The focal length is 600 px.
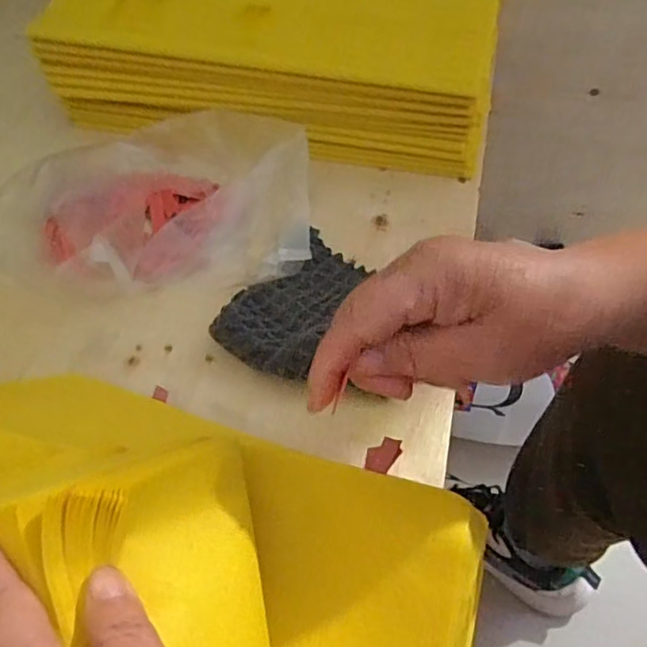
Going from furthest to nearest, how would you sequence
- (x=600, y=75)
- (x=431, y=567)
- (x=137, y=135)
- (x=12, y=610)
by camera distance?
(x=600, y=75) > (x=137, y=135) > (x=431, y=567) > (x=12, y=610)

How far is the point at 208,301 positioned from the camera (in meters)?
0.421

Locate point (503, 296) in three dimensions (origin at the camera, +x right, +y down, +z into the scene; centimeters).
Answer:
(6.7, -0.8, 23.8)

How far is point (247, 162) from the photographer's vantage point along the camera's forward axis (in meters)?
0.480

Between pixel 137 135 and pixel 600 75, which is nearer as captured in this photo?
pixel 137 135

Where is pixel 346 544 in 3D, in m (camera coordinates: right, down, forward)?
(0.010, 0.107, 0.278)

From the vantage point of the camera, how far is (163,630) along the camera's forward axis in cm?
19.7

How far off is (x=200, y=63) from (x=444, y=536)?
0.401m

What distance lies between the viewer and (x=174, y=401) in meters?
0.382

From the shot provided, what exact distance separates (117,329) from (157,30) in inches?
9.63

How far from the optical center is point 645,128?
76.9 centimetres

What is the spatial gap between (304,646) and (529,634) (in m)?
0.539

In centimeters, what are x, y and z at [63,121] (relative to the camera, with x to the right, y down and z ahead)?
(-24.2, -18.2, 55.4)

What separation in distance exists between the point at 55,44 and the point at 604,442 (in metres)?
0.522

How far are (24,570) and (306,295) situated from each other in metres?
0.277

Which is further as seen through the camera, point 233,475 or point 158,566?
point 233,475

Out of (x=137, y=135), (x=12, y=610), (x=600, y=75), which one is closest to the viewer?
(x=12, y=610)

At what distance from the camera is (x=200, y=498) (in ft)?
0.802

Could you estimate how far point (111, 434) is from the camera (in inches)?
11.49

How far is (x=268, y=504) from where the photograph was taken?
0.287m

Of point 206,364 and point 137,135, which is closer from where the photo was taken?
point 206,364

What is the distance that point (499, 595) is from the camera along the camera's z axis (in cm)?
71.0

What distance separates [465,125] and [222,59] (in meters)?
0.195
